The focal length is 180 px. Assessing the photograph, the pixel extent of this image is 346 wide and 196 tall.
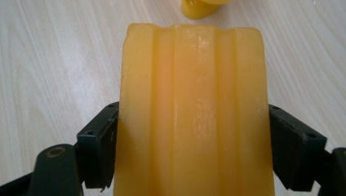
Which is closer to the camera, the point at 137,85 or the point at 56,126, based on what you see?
the point at 137,85

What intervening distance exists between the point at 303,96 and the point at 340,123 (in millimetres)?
42

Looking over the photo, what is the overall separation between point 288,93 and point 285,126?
0.399 feet

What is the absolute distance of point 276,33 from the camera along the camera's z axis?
181mm

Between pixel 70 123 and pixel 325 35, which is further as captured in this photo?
pixel 325 35

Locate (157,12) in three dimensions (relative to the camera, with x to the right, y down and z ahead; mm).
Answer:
(-15, -87, 180)

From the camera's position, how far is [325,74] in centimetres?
17.5

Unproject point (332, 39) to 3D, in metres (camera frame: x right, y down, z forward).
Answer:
(0.165, -0.061, 0.182)

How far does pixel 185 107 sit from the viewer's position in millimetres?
76

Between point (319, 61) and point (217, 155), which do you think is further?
point (319, 61)

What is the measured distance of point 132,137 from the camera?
0.075 metres

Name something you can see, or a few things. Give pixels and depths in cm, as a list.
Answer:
- soap bar (195, 110): 7.6 cm

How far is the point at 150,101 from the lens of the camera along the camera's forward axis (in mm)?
77

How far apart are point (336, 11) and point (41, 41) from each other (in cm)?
30.3

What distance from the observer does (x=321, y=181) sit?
0.062m

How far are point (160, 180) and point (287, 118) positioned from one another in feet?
0.192

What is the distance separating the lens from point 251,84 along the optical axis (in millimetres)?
79

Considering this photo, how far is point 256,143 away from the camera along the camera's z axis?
75 mm
